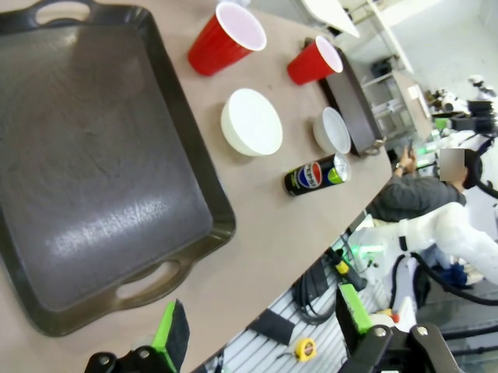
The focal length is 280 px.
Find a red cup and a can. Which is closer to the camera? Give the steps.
Red cup: at (234, 34), depth ≈ 36.5 cm
Can: at (329, 171), depth ≈ 43.0 cm
Comparison: 36.5 < 43.0
Answer: red cup
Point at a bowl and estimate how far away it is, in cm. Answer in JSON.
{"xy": [331, 132], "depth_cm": 61.3}
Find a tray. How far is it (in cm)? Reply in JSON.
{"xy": [111, 190], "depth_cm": 30.1}
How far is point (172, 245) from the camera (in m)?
0.341
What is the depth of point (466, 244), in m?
0.624
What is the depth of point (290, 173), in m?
0.494
